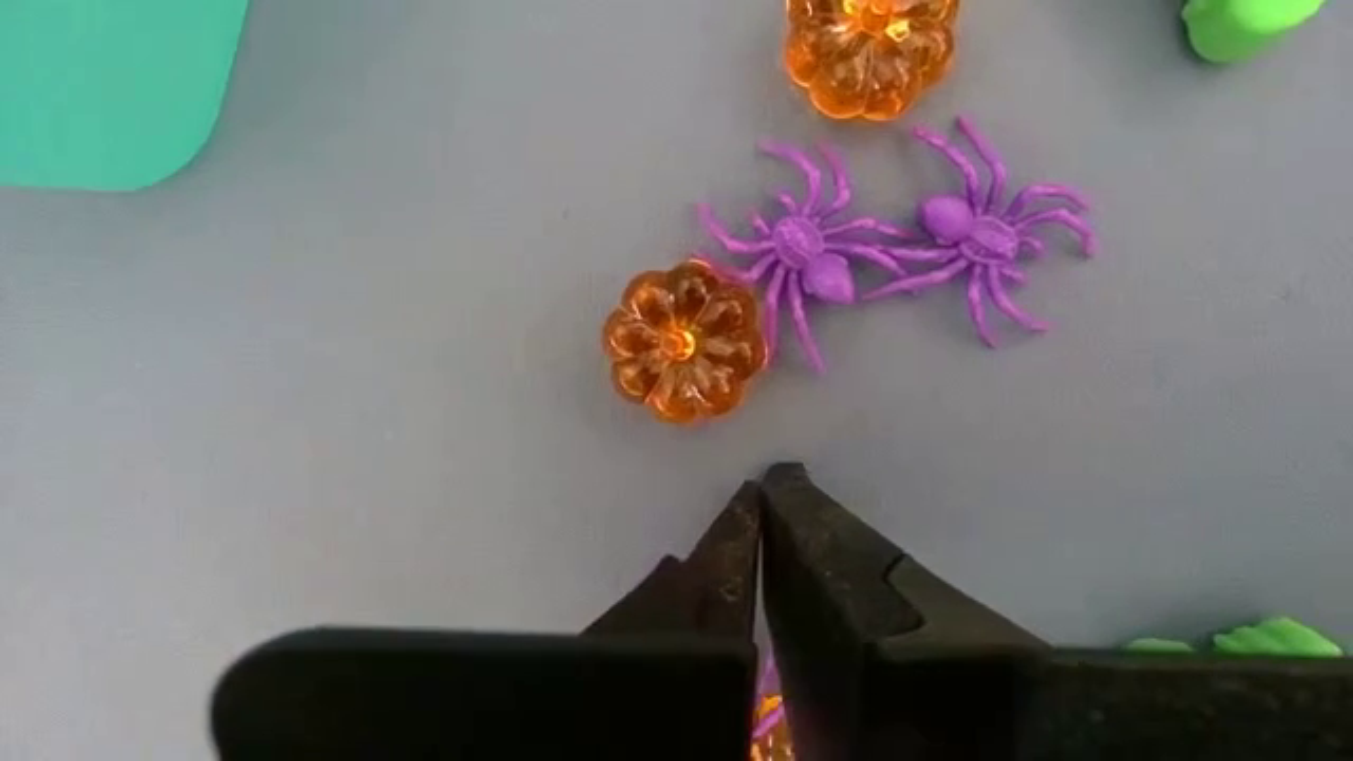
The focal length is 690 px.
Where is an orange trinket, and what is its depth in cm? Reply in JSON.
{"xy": [867, 45], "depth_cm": 8.5}
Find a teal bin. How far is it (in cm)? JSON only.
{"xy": [115, 64], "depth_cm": 8.2}
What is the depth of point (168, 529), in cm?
10.9
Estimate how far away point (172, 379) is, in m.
0.105
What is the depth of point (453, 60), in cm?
9.3
